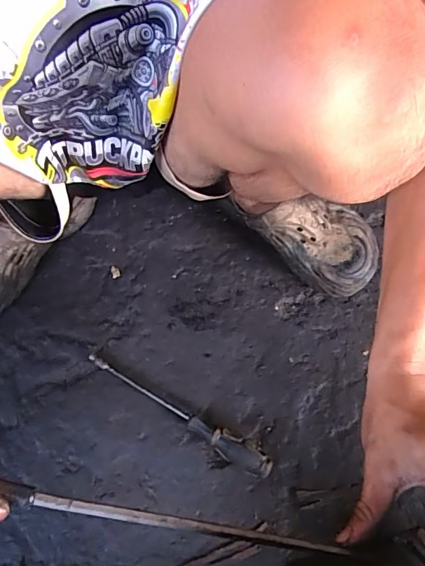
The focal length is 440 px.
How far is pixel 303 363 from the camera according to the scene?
0.556 meters

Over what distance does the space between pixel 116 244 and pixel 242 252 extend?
0.182 m

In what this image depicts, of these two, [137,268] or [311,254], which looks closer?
[311,254]

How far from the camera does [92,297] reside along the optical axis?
604 mm

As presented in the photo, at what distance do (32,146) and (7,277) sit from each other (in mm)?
245

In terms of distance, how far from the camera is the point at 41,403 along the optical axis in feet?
1.769

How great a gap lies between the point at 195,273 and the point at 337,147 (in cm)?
42.0

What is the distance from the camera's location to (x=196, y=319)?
0.581 m

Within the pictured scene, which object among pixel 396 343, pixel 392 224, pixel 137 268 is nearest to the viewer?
pixel 396 343

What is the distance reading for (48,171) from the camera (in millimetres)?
399

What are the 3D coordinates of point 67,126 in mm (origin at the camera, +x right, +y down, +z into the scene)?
(-128, -138, 385)

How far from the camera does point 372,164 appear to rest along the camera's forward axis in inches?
8.29

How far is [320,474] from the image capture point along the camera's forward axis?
1.654 ft

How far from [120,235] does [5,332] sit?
7.95 inches

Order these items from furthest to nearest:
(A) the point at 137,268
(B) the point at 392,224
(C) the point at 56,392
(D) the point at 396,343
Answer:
(A) the point at 137,268 > (C) the point at 56,392 > (B) the point at 392,224 > (D) the point at 396,343

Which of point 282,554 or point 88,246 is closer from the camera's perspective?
point 282,554

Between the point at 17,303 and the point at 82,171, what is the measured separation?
0.831 ft

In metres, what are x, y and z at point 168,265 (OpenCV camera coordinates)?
(-0.062, -0.025, 0.615)

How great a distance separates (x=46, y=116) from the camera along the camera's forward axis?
356mm

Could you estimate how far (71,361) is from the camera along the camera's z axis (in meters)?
0.561

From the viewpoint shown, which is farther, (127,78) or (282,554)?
(282,554)

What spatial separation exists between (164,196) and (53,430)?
1.173ft

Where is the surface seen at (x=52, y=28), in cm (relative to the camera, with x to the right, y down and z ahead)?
(-10.5, -16.7, 28.7)
